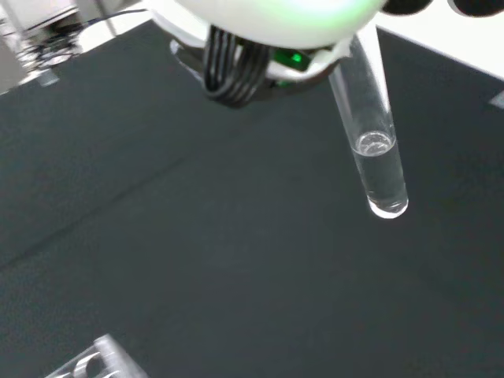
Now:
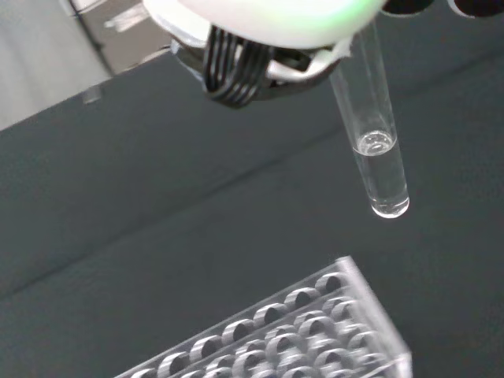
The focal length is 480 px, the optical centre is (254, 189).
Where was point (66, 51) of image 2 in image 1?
out of view
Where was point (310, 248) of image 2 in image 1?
[91, 323]
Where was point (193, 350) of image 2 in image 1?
out of view
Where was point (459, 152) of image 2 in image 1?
[234, 207]
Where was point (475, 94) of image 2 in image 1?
[251, 150]
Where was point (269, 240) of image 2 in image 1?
[50, 320]
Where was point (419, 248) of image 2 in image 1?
[192, 309]
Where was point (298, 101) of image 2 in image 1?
[93, 164]
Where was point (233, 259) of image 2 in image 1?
[10, 347]
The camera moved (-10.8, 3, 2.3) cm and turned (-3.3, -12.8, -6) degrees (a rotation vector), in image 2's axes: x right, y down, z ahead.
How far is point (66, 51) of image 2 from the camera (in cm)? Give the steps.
In image 1: out of view, so can't triangulate
Depth by eye ≈ 200.4 cm
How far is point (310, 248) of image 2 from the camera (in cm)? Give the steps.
In image 1: (91, 323)
Lens distortion: small
Without the rotation = (91, 323) rotated by (3.3, 12.8, 6) degrees = (194, 277)
Disparity in x = 194 - 310 = -116 px
Pixels from centre = 194 - 254 = -60 px
Depth = (focal length × move right - pixels from centre × move ahead) / disparity = (480 × (-10.8) - (-60) × 2.3) / (-116) = (-5184 - (-138)) / (-116) = -5046 / (-116) = 43.5 cm
